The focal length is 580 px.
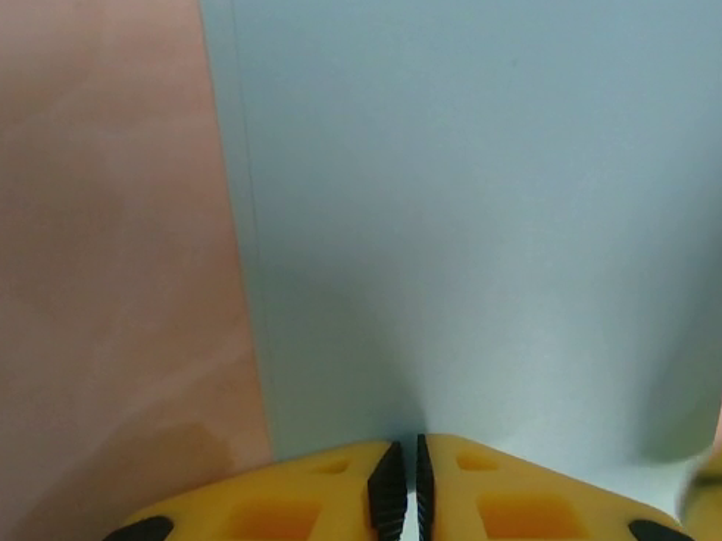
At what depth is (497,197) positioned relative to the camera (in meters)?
0.077

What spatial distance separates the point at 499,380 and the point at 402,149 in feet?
0.139

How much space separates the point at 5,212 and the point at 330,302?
0.112 feet

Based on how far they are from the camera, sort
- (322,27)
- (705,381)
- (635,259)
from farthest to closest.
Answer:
(705,381) → (635,259) → (322,27)

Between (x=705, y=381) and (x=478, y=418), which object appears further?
(x=705, y=381)

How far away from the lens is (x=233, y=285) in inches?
2.47

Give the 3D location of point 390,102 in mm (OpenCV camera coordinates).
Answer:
(3, -19, 64)

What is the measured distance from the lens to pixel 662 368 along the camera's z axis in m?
0.115

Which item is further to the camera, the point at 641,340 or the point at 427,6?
the point at 641,340

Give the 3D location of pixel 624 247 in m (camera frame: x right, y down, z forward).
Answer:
(0.045, -0.004, 0.096)

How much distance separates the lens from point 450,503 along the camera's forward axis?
68 mm

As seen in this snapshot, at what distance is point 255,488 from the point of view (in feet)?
0.239

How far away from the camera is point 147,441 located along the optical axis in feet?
0.209

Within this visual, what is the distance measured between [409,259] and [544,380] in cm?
3.9

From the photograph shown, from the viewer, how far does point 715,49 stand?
9.0 centimetres

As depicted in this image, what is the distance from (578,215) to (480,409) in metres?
0.034

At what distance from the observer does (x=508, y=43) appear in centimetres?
7.0

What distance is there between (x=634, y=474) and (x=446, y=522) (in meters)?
0.076

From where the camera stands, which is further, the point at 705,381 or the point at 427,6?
the point at 705,381

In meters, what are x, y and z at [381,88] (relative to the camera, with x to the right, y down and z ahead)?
(0.002, -0.020, 0.063)

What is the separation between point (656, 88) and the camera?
3.40 inches

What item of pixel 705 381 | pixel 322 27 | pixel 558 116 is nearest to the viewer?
pixel 322 27

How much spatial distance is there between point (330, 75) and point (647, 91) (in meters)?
0.054
